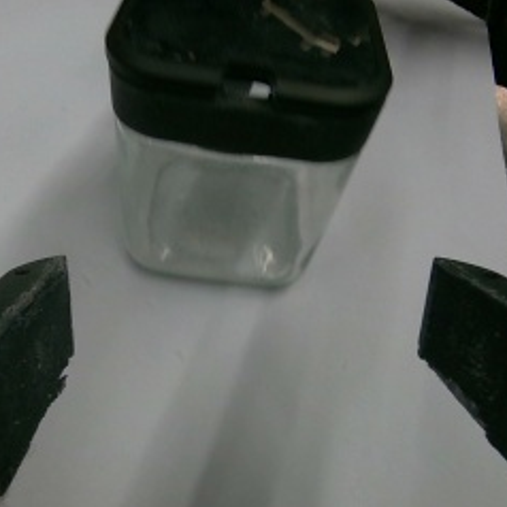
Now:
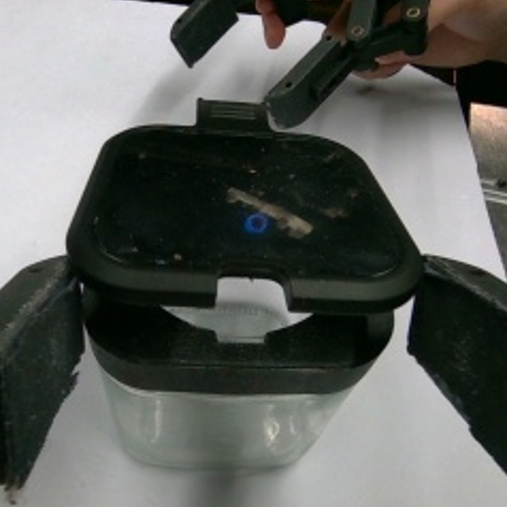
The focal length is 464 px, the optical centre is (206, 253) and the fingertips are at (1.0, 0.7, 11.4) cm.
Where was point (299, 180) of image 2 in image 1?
[309, 10]
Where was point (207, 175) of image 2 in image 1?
[226, 1]
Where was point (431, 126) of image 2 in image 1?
[456, 58]
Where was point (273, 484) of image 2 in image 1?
[269, 305]
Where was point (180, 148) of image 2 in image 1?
out of view
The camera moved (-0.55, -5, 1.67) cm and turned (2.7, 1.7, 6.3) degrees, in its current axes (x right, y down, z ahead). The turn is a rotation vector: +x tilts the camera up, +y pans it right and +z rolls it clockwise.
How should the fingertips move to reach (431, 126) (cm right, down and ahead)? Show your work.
Same point in image 1: (456, 58)
Lens distortion: small
With the camera's turn undone = (456, 58) rotated by (-2.7, -1.7, -6.3) degrees = (413, 61)
Shift in y = 61 - 126 = -65 px
Pixels from centre = 61 - 253 = -192 px
Depth = (focal length × move down - pixels from centre × move ahead) / shift = (464 × (-5) - (-192) × 1.67) / (-65) = (-2320 - (-320.64)) / (-65) = -1999.36 / (-65) = 30.8 cm
Right of the camera = (x - centre x) × depth / focal length = (431 - 206) × 30.8 / 464 = 14.9 cm
Down from the camera = (y - centre y) × depth / focal length = (126 - 253) × 30.8 / 464 = -8.4 cm
From the fingertips = (right, down, depth) - fingertips = (14.9, -8.4, 30.8) - (1.0, 0.7, 11.4) = (13.9, -9.1, 19.4) cm
Is that point where the fingertips would close? no
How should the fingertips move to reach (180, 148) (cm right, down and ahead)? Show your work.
Same point in image 1: out of view, so can't triangulate
Estimated depth ≈ 12.0 cm
Right of the camera = (x - centre x) × depth / focal length = (180 - 206) × 12.0 / 464 = -0.7 cm
Down from the camera = (y - centre y) × depth / focal length = (148 - 253) × 12.0 / 464 = -2.7 cm
From the fingertips = (right, down, depth) - fingertips = (-0.7, -2.7, 12.0) - (1.0, 0.7, 11.4) = (-1.7, -3.4, 0.6) cm
Is that point where the fingertips would close? no
